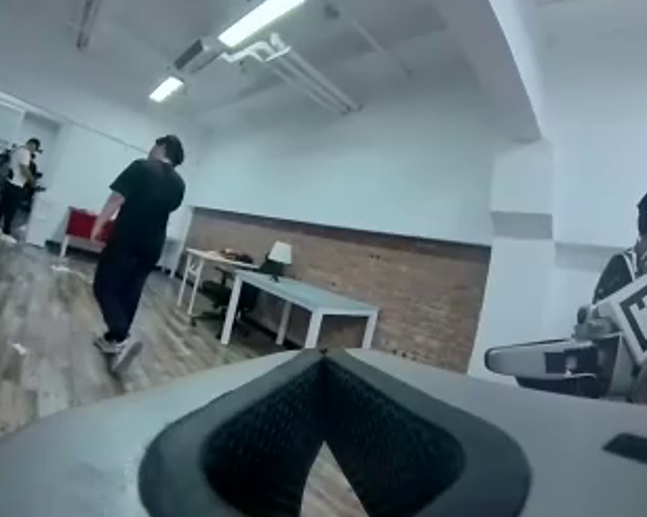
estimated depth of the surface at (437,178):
2635mm
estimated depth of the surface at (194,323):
3470mm
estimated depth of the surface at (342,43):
2781mm
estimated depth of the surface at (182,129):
5541mm
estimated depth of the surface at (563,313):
1838mm
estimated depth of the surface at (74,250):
4725mm
